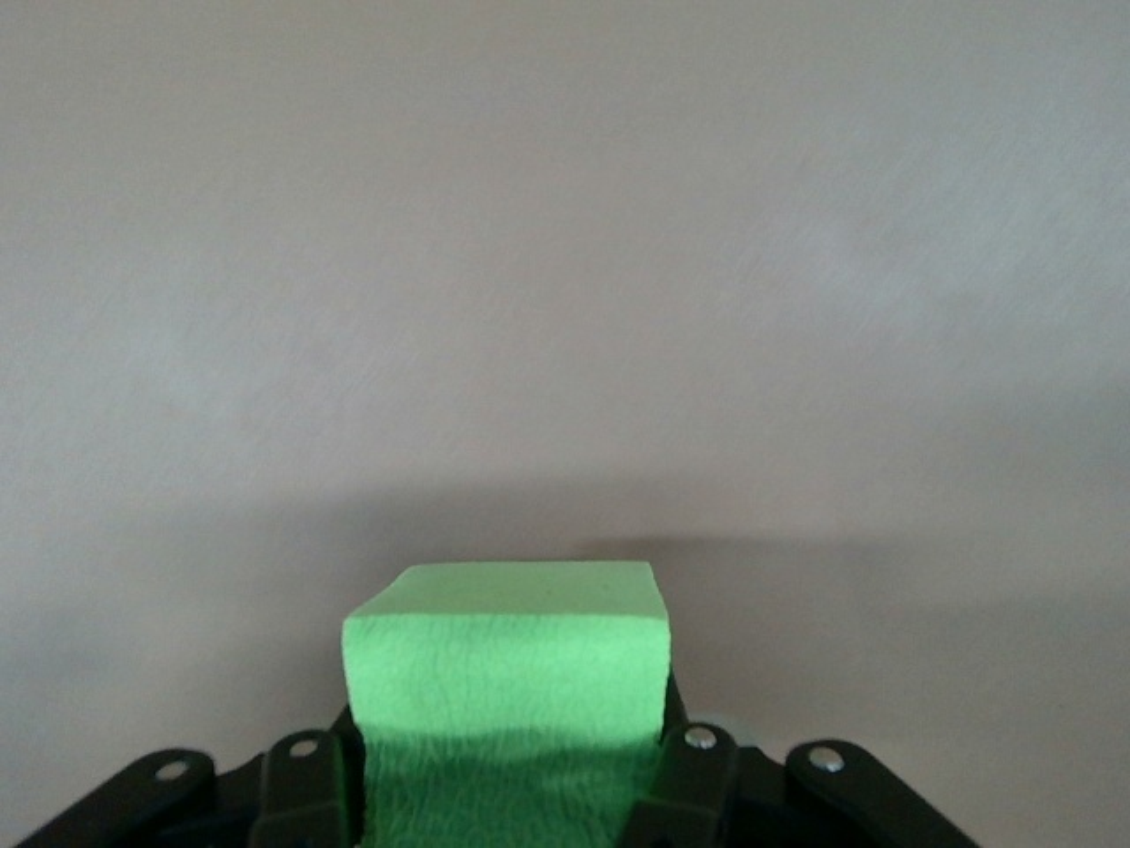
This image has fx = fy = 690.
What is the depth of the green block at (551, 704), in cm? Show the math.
True span ~ 5.3 cm
Edge pixels: (350, 704), (662, 704)
Apparent span = 662 - 350 = 312 px
Distance from the camera = focal length * true span / apparent span = 690 * 5.3 / 312 = 11.7 cm
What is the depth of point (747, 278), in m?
0.212
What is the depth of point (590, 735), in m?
0.113
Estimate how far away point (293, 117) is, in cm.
23.9
